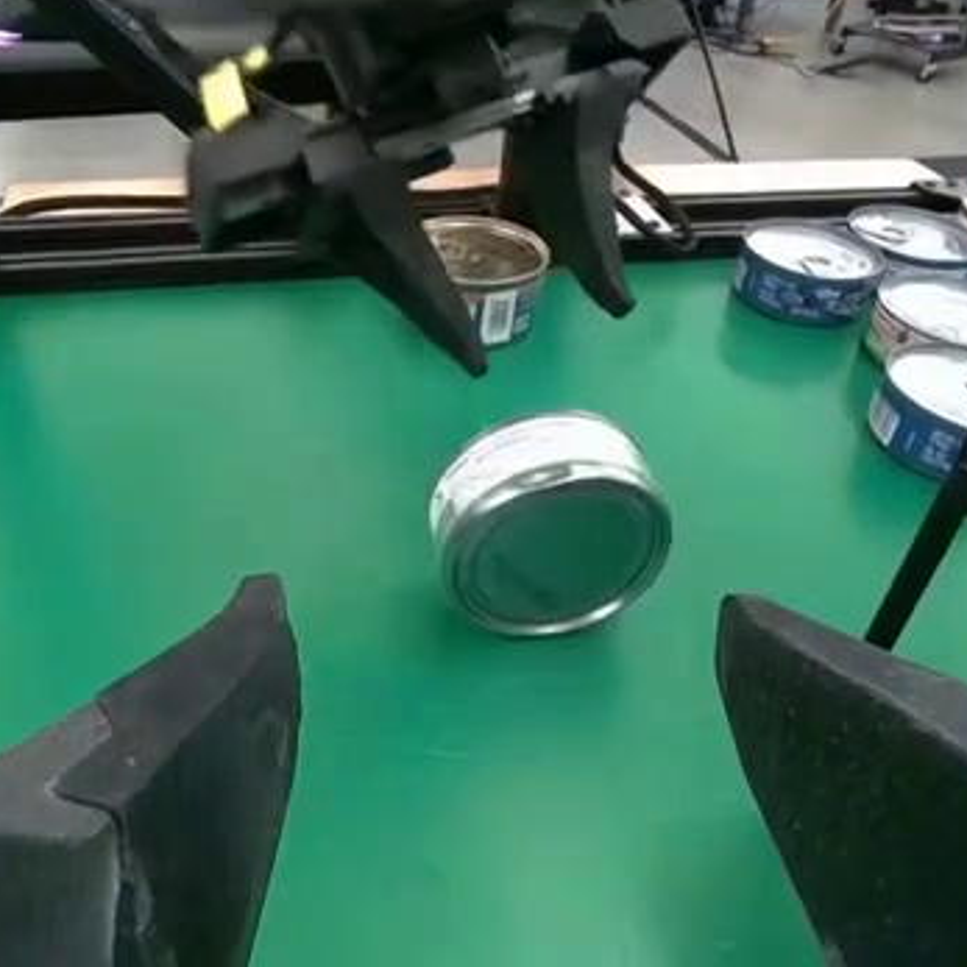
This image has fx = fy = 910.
the blue-silver tin at (x=809, y=268) z-depth: 540 mm
grip width for the blue-silver tin at (x=809, y=268): 78 mm
the silver-topped can at (x=934, y=310) camera depth: 505 mm
